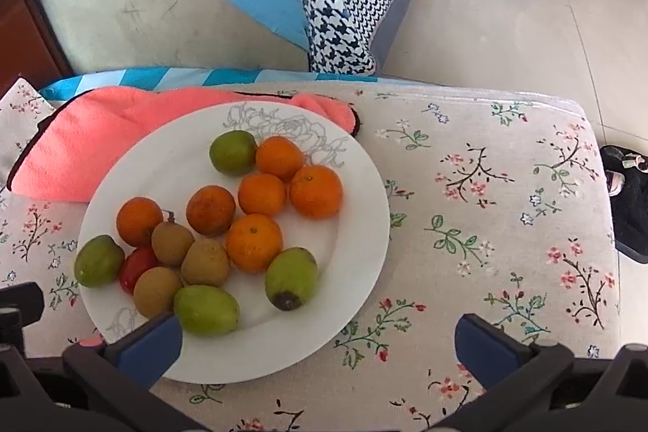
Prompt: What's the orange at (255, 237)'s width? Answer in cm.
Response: roughly 3.0 centimeters

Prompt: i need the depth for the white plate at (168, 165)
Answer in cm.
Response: It's roughly 29.5 centimeters from the lens.

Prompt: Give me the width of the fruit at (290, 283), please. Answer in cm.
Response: My estimate is 2.7 centimeters.

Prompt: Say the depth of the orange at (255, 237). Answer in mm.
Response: Maybe 231 millimeters.

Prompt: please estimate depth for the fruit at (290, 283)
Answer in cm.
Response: Looks like 21.5 centimeters.

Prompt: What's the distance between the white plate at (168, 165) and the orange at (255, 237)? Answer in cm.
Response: It's about 11.1 centimeters.

